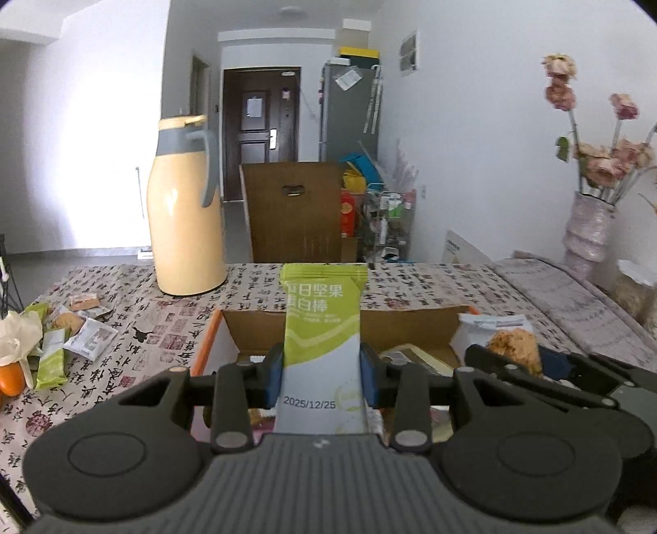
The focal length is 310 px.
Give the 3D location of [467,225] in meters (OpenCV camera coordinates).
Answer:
(0.701, -0.240, 1.367)

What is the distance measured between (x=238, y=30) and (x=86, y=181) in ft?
9.805

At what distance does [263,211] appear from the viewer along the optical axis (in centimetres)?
110.5

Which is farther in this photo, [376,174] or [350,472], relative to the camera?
[376,174]

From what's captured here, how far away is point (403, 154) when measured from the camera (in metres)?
2.177

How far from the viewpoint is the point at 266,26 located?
3.171 metres

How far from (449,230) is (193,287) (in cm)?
140.0

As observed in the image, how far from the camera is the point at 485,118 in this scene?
43.35 inches

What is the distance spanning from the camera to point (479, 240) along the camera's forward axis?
4.139 ft

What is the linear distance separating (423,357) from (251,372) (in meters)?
0.285

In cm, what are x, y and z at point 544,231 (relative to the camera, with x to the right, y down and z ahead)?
(75.3, -14.7, 84.0)

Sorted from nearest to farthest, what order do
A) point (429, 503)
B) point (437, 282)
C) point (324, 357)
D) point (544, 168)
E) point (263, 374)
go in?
1. point (429, 503)
2. point (263, 374)
3. point (324, 357)
4. point (437, 282)
5. point (544, 168)

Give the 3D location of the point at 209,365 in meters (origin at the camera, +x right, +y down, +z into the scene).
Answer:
(-0.112, 0.089, 0.279)

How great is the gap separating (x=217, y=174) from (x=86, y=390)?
1.190 ft

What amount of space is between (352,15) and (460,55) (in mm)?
2457

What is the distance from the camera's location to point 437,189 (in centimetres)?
166.6

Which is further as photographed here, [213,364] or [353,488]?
[213,364]

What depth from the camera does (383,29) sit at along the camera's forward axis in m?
2.288

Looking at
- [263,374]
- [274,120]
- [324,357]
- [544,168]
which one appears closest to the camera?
[263,374]

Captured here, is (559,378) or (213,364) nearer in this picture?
(559,378)

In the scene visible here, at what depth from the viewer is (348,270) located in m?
0.183

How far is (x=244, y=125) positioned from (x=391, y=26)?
276.7 cm

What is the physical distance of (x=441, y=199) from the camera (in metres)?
1.625
